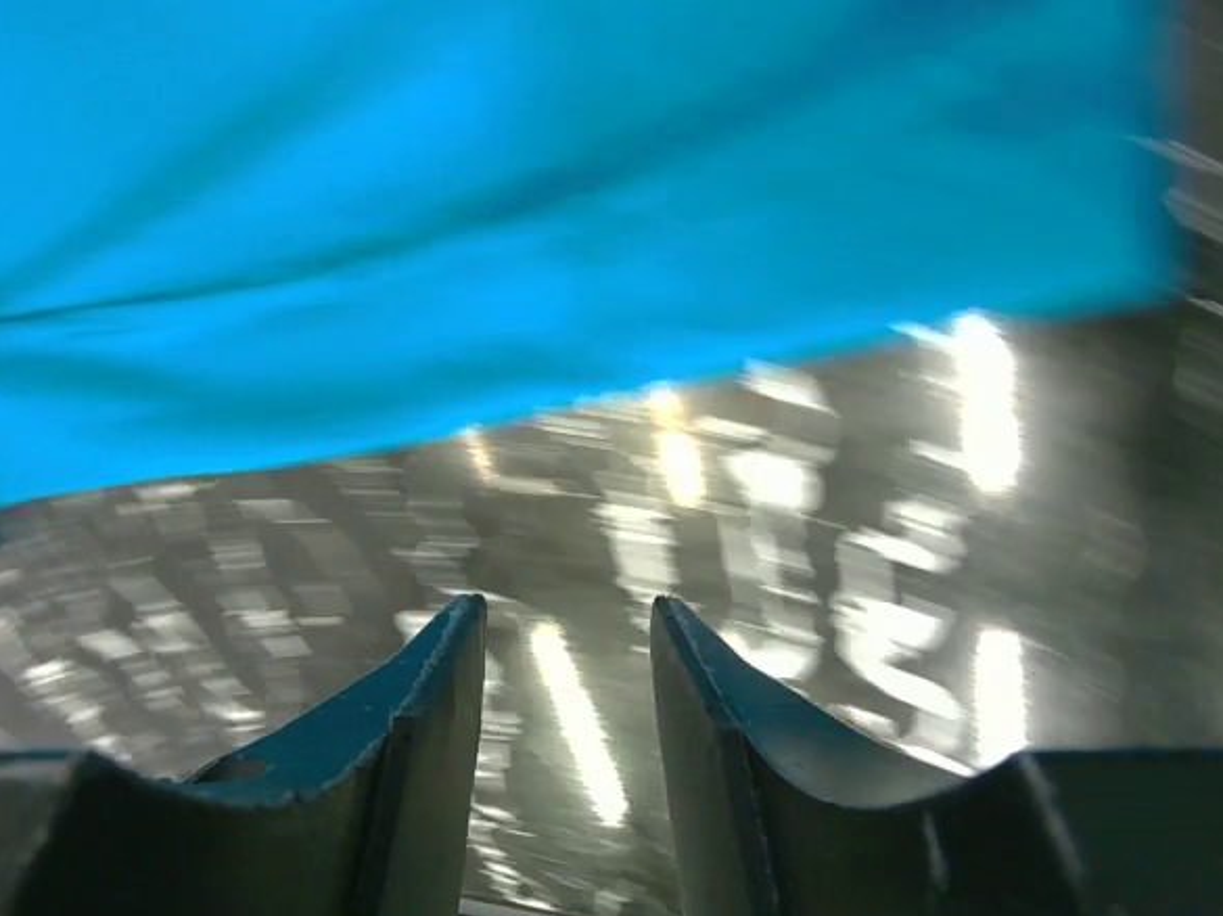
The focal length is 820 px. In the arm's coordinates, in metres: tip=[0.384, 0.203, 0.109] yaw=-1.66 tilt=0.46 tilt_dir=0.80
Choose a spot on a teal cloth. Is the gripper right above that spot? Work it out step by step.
Teal cloth: pixel (216, 235)
Where the gripper would land: (694, 397)
Error right in the picture ≈ -0.142 m
Error up in the picture ≈ 0.036 m
Picture right, in the arm's axes = (cos(yaw), sin(yaw)) = (cos(-1.66), sin(-1.66)) = (-0.089, -0.996)
Picture up, in the arm's axes = (-sin(yaw), cos(yaw)) = (0.996, -0.089)
Move = error right × picture right + error up × picture up = -0.142 × (-0.089, -0.996) + 0.036 × (0.996, -0.089) = (0.048, 0.138) m
Target = tip + move = (0.384, 0.203) + (0.048, 0.138) = (0.432, 0.341) m
Length of the move = √(0.048² + 0.138²) = 0.146 m
Lined up (within 0.02 m)? 0.146 ≥ 0.02, so no
